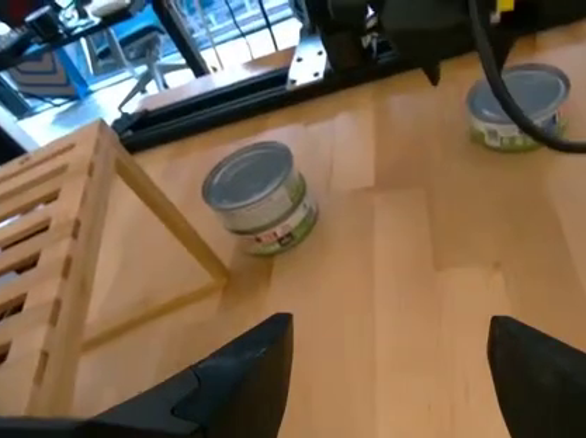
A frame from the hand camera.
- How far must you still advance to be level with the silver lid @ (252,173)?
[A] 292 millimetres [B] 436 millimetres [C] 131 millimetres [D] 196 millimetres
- A
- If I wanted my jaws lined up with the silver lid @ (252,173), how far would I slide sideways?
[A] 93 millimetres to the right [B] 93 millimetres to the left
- B
